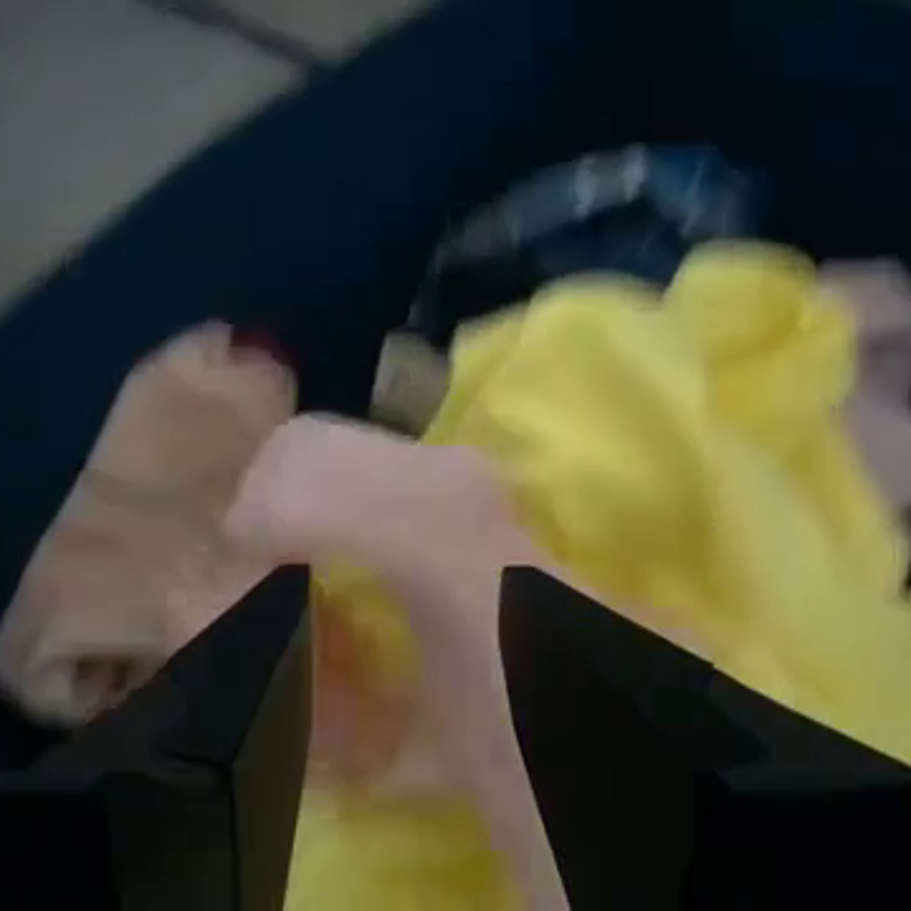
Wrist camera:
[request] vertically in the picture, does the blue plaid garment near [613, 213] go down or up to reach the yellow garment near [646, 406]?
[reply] down
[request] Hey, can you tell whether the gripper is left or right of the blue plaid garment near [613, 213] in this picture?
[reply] left
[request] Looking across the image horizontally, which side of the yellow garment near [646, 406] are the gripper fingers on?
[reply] left
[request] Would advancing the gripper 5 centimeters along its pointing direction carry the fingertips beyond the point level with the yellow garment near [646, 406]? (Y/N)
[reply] N
